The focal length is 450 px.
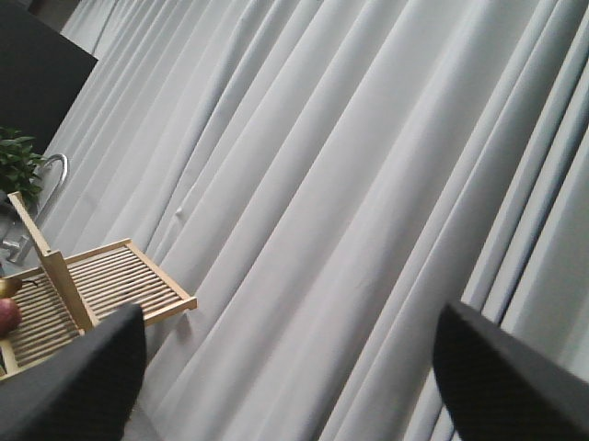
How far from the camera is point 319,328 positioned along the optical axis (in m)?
0.790

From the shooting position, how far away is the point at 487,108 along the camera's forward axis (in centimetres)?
70.7

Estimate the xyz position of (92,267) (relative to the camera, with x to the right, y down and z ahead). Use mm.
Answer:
(-564, 157, 1246)

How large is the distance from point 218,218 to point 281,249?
0.721 feet

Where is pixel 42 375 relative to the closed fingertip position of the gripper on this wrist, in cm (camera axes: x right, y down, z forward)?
(-4.5, -0.3, -3.7)

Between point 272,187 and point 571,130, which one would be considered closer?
point 571,130

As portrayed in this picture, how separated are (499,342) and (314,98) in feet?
2.876

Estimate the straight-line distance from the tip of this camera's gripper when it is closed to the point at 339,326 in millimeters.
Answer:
677

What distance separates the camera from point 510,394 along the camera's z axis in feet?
0.278

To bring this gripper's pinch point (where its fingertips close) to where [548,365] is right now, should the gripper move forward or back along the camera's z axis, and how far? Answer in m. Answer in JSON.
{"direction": "back", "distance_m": 0.032}

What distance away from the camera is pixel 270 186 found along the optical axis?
954 mm

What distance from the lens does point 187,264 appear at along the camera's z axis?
1.078 metres

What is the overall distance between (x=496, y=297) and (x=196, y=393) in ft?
2.011

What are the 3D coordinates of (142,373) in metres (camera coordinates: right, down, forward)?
(-0.039, 0.041, 0.114)

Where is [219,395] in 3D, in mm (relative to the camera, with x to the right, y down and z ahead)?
(-152, 358, 878)

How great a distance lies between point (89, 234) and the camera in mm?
1514

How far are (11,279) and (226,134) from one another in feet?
2.126

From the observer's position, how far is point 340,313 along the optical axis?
30.55 inches

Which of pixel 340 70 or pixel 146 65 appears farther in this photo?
pixel 146 65

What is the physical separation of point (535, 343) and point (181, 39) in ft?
4.778

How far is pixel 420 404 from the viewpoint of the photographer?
0.627m

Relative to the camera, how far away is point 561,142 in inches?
23.48

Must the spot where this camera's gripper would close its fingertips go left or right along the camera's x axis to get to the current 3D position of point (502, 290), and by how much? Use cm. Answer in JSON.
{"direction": "right", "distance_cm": 27.0}

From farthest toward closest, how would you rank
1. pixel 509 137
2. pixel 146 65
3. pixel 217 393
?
pixel 146 65 > pixel 217 393 > pixel 509 137

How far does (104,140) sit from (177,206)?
0.653 metres

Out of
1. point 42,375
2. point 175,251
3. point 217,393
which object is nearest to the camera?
point 42,375

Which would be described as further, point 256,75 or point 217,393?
point 256,75
